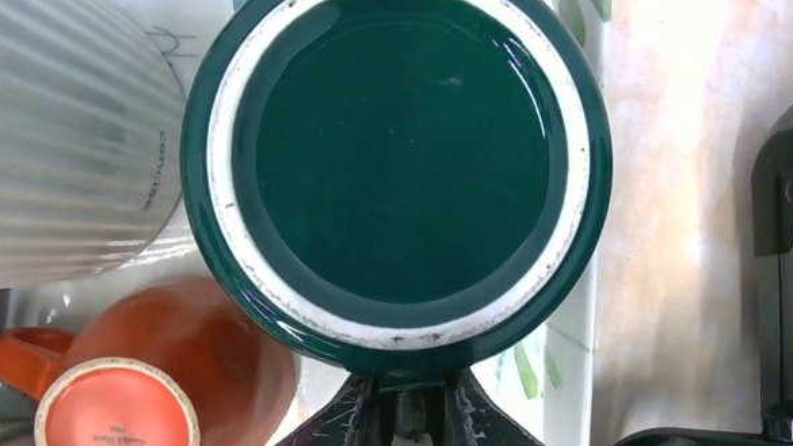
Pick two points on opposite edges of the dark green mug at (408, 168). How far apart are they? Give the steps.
Physical size: about 7.9 cm
Opposite edges: (182, 168), (610, 168)
Size in the image = 610 - 182 = 428 px
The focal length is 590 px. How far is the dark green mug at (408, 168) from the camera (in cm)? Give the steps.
Distance from the camera = focal length * physical size / size in the image = 590 * 7.9 / 428 = 10.9 cm
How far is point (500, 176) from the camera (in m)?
0.112
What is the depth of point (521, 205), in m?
0.112
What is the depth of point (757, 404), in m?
0.212
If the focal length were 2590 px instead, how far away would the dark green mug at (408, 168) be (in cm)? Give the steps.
Distance from the camera = focal length * physical size / size in the image = 2590 * 7.9 / 428 = 47.8 cm
